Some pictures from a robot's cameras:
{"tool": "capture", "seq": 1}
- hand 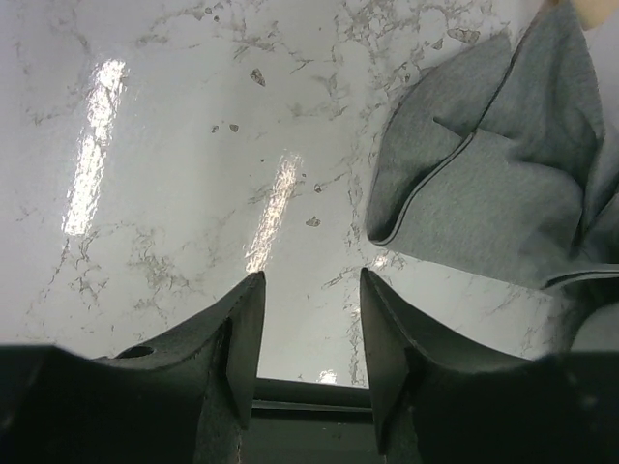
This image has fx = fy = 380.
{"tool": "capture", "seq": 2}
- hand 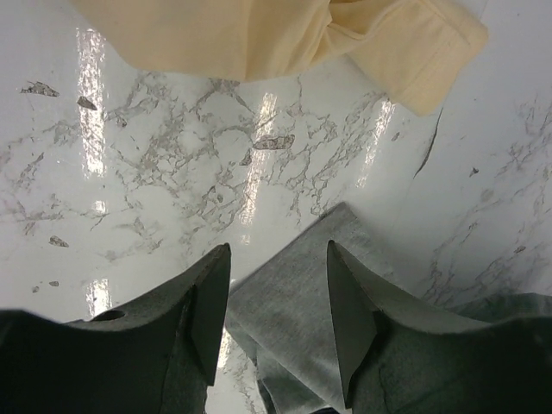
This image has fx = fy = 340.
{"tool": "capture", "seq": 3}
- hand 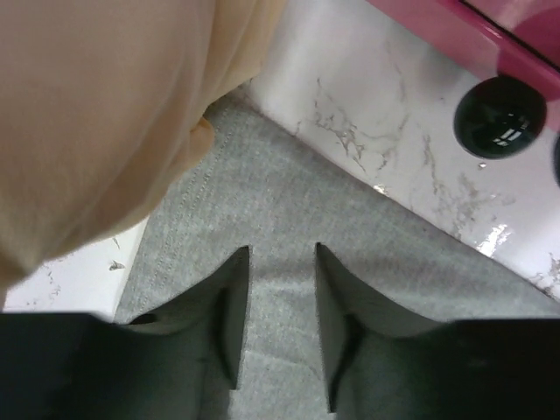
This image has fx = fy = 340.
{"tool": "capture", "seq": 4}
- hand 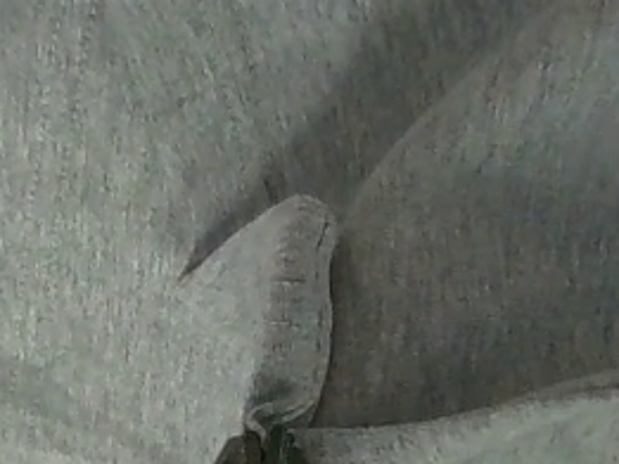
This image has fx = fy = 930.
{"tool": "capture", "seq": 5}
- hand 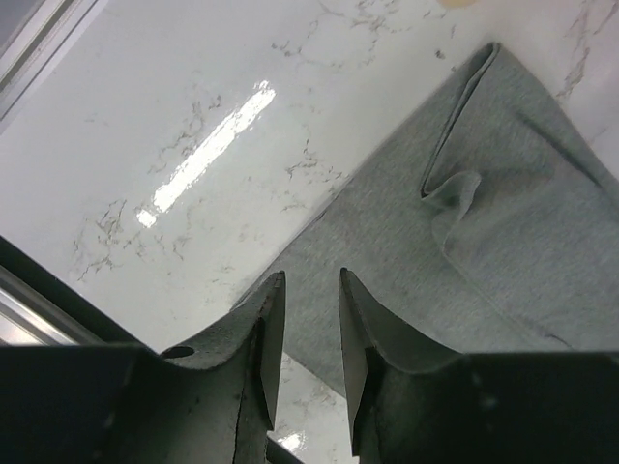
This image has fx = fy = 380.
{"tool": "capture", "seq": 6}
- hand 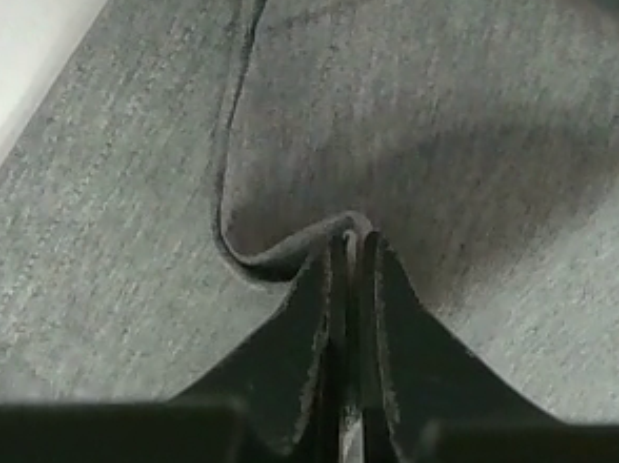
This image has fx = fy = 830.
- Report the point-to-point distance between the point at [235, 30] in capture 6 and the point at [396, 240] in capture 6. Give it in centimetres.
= 6.3
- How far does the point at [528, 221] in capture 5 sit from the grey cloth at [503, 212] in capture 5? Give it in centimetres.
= 4.0
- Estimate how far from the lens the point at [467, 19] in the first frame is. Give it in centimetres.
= 25.8
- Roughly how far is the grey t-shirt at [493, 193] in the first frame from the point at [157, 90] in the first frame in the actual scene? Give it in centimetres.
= 24.5
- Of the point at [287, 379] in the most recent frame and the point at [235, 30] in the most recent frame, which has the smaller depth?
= point at [287, 379] in the most recent frame
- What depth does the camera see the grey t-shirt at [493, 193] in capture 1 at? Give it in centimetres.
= 29.1
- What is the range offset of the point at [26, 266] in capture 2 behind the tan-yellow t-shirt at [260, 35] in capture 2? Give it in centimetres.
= 5.5
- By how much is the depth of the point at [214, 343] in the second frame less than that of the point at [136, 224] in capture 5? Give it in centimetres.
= 17.5
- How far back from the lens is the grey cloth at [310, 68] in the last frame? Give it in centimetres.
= 16.0
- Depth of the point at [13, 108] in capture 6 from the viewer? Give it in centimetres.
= 15.5
